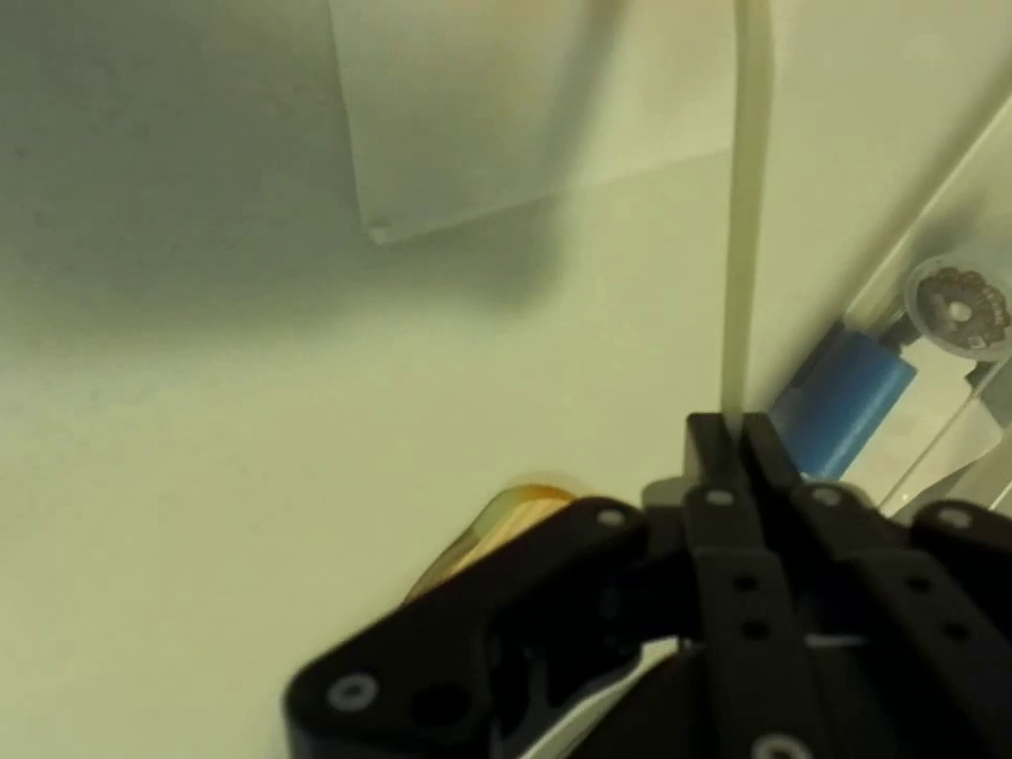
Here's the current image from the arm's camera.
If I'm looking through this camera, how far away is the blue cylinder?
32.0 cm
